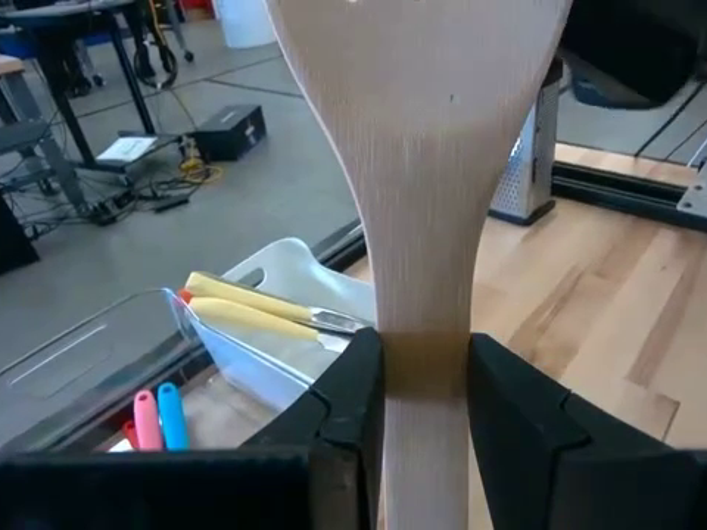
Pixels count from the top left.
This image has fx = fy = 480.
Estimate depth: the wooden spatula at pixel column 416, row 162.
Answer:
9.0cm
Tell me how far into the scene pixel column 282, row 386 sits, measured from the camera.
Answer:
36.2cm
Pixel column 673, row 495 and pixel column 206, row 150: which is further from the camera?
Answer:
Pixel column 206, row 150
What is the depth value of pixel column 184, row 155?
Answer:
334.2cm
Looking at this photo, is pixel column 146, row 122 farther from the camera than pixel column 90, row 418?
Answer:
Yes
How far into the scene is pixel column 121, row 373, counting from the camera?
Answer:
42.6cm
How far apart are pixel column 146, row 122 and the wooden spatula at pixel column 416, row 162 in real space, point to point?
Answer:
379.7cm
